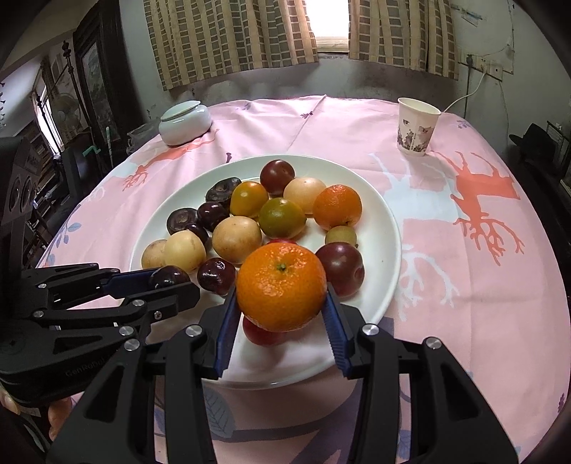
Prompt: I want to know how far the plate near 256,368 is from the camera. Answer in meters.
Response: 0.128

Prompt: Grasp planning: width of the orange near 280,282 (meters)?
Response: 0.043

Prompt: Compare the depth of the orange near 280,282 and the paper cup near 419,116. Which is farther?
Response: paper cup

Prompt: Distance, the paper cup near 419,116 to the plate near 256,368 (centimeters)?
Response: 35.5

